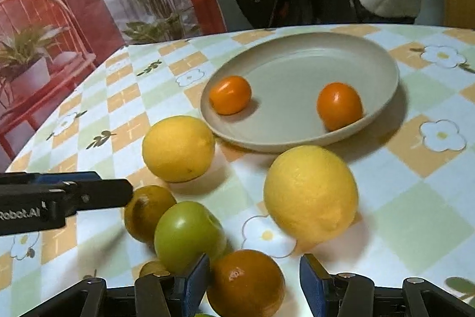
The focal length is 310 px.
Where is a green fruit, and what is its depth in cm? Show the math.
Location: (187, 236)
Opposite edges: (154, 250), (219, 221)
Size in pixels = √((219 − 154)² + (250 − 221)²) = 71 px
Real size ≈ 4.6 cm
Depth = focal length × real size / size in pixels = 310 × 4.6 / 71 = 20.1 cm
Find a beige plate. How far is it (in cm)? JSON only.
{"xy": [303, 61], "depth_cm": 33.6}
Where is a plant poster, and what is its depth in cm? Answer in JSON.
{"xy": [38, 19], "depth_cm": 68.0}
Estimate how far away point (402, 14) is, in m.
0.63
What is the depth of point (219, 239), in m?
0.20
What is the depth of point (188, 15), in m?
1.01
